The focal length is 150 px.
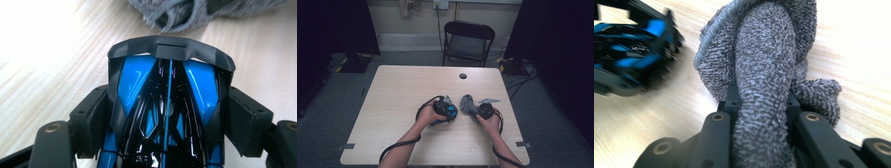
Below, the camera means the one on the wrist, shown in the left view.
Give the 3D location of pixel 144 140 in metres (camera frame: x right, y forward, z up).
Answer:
(-0.002, 0.073, -0.027)

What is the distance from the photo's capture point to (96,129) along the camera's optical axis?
2.85 inches

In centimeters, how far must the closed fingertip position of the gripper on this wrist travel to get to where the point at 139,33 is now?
6.2

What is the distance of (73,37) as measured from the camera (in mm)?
135

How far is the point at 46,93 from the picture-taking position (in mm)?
115

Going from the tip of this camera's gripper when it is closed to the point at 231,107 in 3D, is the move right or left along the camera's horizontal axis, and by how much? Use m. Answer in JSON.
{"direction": "right", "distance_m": 0.031}

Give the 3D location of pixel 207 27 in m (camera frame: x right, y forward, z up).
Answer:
(0.055, 0.143, 0.053)

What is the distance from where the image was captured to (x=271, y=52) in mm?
134

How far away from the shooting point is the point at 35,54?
12.8 cm

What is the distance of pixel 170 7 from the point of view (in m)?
0.10

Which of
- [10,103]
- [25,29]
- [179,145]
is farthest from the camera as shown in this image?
[25,29]

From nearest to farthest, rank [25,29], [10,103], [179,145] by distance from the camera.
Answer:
[179,145], [10,103], [25,29]

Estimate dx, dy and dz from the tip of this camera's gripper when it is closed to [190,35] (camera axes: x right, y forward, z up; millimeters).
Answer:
(29, 25, 52)

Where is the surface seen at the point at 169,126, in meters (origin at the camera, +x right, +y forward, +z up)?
(0.010, 0.074, -0.021)

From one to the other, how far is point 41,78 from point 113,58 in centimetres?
8.0

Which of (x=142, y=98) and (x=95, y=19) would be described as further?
(x=95, y=19)

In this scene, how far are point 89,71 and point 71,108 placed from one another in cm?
3.1

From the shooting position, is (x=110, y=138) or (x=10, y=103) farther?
(x=10, y=103)

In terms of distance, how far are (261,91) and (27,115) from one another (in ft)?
0.58

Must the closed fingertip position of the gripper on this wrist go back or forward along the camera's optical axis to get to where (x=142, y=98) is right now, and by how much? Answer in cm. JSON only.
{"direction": "back", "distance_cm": 3.8}

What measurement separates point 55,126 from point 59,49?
3.48 inches

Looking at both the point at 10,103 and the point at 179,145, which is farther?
the point at 10,103

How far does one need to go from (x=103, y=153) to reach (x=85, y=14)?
0.429ft

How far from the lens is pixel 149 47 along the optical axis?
7.6cm

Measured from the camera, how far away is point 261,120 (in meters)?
0.06

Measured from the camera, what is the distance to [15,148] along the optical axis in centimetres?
10.0

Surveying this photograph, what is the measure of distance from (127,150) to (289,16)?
19.6 centimetres
